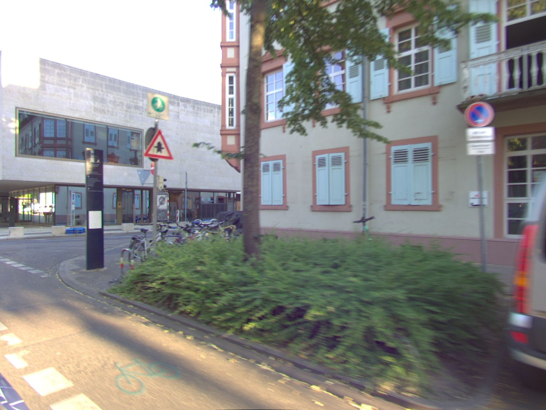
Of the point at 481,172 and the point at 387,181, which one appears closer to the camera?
the point at 481,172

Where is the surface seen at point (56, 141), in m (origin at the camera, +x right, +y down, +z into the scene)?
(-20.99, -5.97, 32.25)

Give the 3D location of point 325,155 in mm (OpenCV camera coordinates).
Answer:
(1703, -1560, 11092)

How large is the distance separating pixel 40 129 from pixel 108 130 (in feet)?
21.7

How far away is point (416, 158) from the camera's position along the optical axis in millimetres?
9413

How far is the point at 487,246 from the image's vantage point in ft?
27.5

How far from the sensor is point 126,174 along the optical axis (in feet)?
80.8

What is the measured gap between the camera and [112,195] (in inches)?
1618

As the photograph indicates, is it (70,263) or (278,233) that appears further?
(278,233)

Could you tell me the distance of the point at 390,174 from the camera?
32.3ft

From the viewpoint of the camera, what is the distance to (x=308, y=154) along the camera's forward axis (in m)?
11.6

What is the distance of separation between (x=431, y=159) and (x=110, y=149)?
115 ft

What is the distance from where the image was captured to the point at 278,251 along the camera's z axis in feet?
20.6

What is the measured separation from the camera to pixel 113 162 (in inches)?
1454

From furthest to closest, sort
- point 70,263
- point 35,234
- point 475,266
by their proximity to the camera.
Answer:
point 35,234 → point 70,263 → point 475,266

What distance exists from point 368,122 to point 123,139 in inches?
1428

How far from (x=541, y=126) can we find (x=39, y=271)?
1208cm

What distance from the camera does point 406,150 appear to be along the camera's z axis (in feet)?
31.3

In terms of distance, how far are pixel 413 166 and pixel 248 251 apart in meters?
5.38

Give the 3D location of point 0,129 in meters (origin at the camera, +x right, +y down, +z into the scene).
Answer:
(-16.03, -4.33, 19.42)

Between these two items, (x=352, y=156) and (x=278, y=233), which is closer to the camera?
(x=352, y=156)

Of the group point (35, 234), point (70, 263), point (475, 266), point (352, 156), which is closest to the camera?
point (475, 266)

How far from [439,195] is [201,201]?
4714cm
